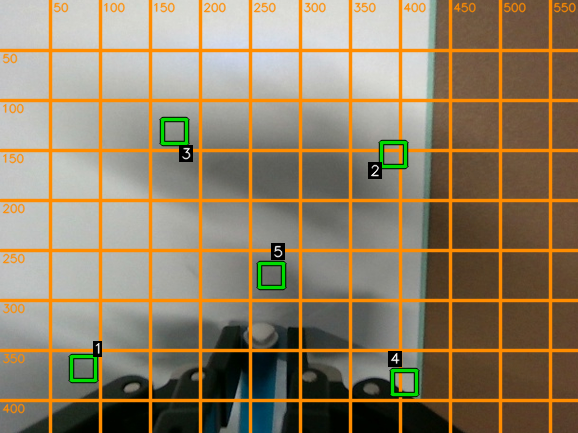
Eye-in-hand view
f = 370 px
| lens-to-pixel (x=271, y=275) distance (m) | 0.16 |
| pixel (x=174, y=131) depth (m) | 0.14 |
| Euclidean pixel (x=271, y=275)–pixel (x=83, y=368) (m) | 0.10 |
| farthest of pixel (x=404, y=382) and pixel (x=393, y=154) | pixel (x=404, y=382) |
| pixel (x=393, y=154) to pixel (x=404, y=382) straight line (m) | 0.11 |
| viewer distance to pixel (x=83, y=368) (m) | 0.17 |
